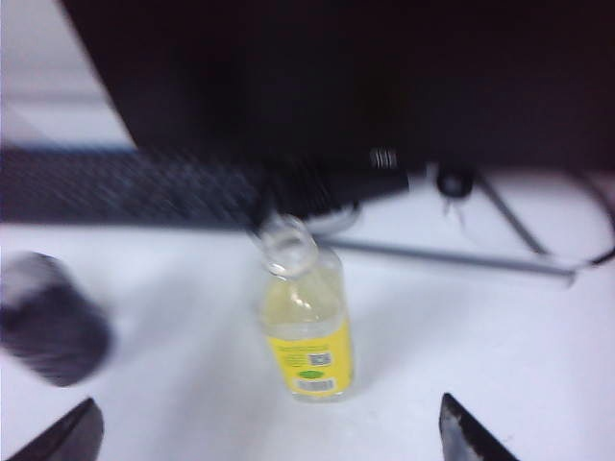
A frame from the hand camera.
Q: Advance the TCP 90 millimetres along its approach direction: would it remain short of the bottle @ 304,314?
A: Yep
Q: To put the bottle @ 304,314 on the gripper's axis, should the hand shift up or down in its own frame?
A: Down
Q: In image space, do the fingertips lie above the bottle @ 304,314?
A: Nope
